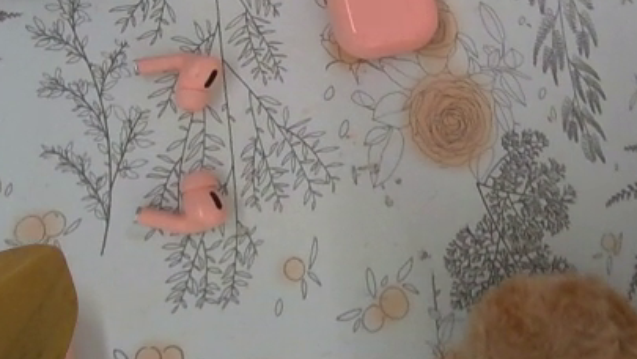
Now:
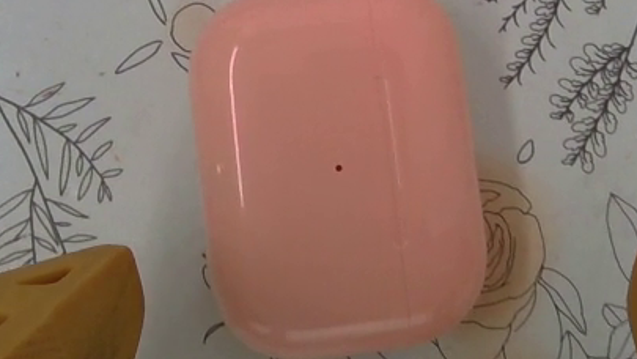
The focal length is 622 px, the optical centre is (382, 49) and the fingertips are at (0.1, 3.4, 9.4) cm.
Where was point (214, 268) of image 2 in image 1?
[336, 25]
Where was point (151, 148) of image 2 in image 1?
out of view
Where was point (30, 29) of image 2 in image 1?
out of view
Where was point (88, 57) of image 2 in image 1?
out of view
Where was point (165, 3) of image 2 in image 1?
out of view
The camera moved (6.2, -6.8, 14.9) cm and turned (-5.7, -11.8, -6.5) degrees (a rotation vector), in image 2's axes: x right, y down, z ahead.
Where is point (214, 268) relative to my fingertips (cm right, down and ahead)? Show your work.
Same point in image 1: (336, 25)
Lens distortion: small
With the camera's turn undone = (336, 25) rotated by (5.7, 11.8, 6.5) degrees = (471, -36)
Disparity in y = -36 - 268 = -304 px
Pixels from centre = -36 - 49 = -85 px
Depth = (focal length * move down - pixels from centre * move ahead) / disparity = (622 * (-6.8) - (-85) * 14.9) / (-304) = (-4229.6 - (-1266.5)) / (-304) = -2963.1 / (-304) = 9.7 cm
Right of the camera = (x - centre x) * depth / focal length = (214 - 382) * 9.7 / 622 = -2.6 cm
Down from the camera = (y - centre y) * depth / focal length = (268 - 49) * 9.7 / 622 = 3.4 cm
Offset = (right, down, depth) - fingertips = (-2.6, 3.4, 9.7) - (0.1, 3.4, 9.4) = (-2.7, 0.0, 0.3) cm
Between the fingers? maybe
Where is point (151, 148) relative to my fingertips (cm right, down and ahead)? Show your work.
Same point in image 1: out of view, so can't triangulate
Estimated depth ≈ 11.1 cm
Right of the camera = (x - centre x) * depth / focal length = (151 - 382) * 11.1 / 622 = -4.1 cm
Down from the camera = (y - centre y) * depth / focal length = (148 - 49) * 11.1 / 622 = 1.8 cm
Offset = (right, down, depth) - fingertips = (-4.1, 1.8, 11.1) - (0.1, 3.4, 9.4) = (-4.2, -1.6, 1.7) cm
Between the fingers? no
